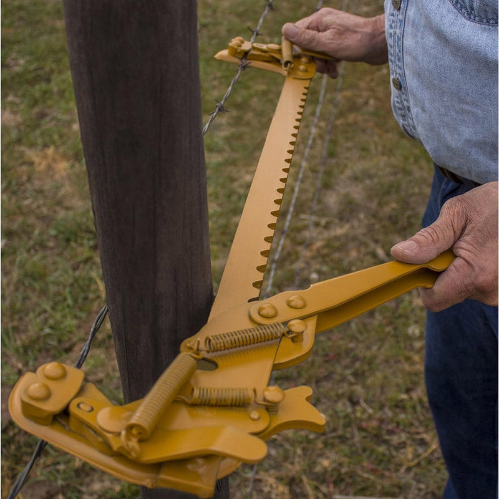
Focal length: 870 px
Any idea how wide the yellow lever arm at 347,297 is, in centimetres?
=> About 4 centimetres across.
From where this photo was taken, how far away is the yellow lever arm at 347,297, in centimetres?
=> I'd estimate 83 centimetres.
Which is the far one, the spring coil at 160,397 or the metal jaw at 271,57?
=> The farther one is the metal jaw.
